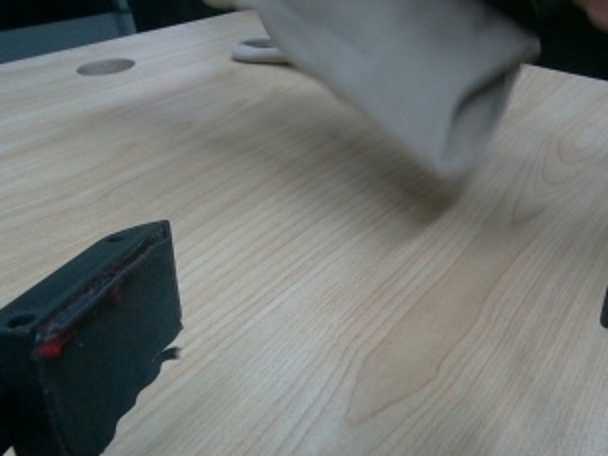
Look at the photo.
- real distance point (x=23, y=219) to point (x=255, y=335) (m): 0.146
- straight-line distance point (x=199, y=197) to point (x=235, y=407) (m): 0.127
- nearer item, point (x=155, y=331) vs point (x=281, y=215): point (x=155, y=331)
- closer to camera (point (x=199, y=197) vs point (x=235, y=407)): point (x=235, y=407)
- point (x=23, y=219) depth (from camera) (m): 0.231
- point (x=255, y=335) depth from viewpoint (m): 0.162
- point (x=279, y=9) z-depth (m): 0.206
